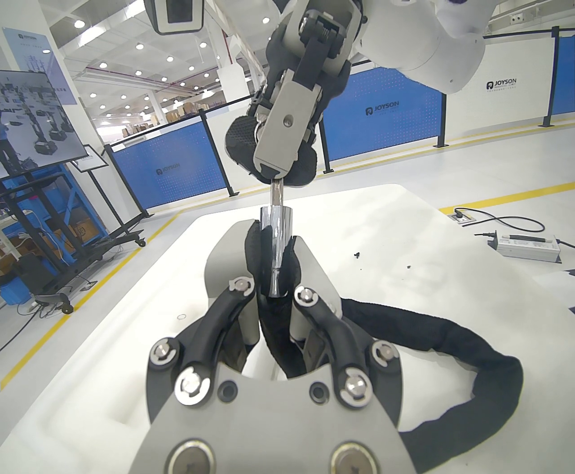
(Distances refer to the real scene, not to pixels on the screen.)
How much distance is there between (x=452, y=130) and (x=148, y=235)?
420.1 centimetres

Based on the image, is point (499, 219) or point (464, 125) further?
point (464, 125)

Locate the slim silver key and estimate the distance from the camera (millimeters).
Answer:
(277, 193), 124 millimeters

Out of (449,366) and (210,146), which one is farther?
(210,146)

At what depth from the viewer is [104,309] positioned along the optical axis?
1460 millimetres

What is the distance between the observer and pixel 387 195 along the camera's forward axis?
51.4 centimetres

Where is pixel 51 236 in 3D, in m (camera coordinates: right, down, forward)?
(-2.264, -0.048, 2.036)

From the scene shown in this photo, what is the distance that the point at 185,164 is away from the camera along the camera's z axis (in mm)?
3057

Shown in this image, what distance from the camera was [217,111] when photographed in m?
2.762

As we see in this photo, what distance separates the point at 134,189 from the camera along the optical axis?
3.314m

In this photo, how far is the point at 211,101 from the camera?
16.078 feet

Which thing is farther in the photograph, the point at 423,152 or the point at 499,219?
the point at 423,152

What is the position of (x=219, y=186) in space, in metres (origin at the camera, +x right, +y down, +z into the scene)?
(-0.824, -0.807, 3.206)

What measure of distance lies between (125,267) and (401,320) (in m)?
2.381

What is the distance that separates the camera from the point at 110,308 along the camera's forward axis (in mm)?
1448

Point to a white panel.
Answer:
(501, 85)

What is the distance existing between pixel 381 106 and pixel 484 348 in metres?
3.107

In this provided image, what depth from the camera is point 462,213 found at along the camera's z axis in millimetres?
1360

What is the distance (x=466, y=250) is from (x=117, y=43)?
205.49 inches
